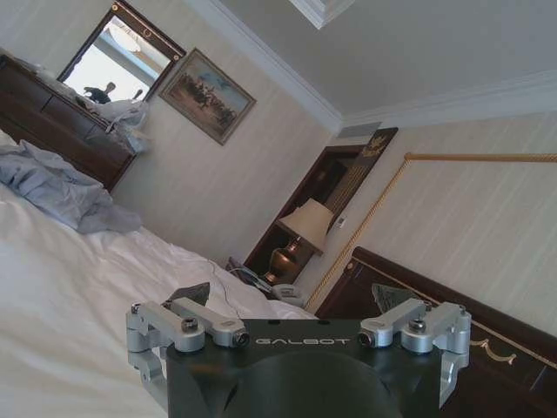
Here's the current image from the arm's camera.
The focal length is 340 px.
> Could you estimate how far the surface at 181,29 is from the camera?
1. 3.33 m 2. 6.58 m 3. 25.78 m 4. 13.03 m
1
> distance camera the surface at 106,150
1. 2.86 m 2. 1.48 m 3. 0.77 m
1
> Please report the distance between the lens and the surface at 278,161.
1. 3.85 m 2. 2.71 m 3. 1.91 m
1
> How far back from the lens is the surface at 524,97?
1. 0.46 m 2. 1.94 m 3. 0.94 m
2
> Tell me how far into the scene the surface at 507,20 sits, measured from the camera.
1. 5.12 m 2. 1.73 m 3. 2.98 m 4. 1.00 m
2
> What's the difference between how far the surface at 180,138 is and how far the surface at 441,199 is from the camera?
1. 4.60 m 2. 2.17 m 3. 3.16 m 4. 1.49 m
4
